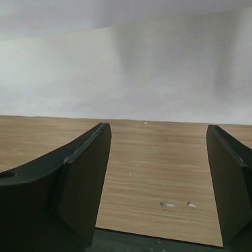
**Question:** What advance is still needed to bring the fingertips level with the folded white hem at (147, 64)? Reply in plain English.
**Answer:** 45 mm more.

